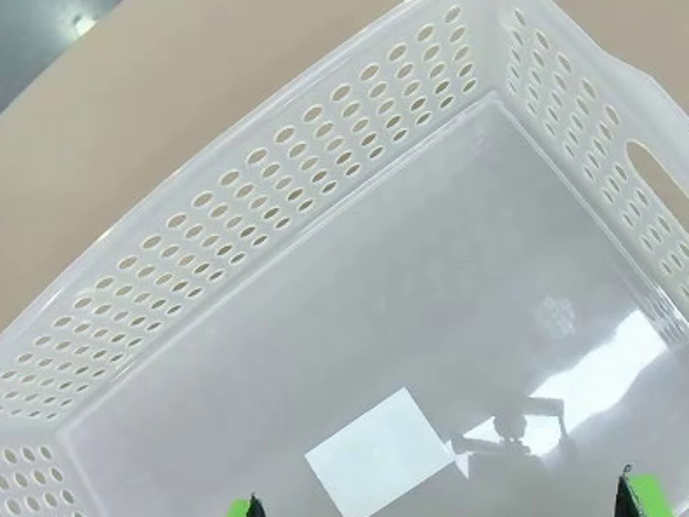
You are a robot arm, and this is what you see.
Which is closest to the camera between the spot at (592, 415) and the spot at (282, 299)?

The spot at (592, 415).

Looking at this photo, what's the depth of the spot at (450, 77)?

Roughly 23.5cm.

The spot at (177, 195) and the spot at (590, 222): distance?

Roughly 15.7cm.

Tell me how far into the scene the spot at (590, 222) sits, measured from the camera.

Roughly 23.8cm.

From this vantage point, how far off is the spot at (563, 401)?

Roughly 22.5cm.

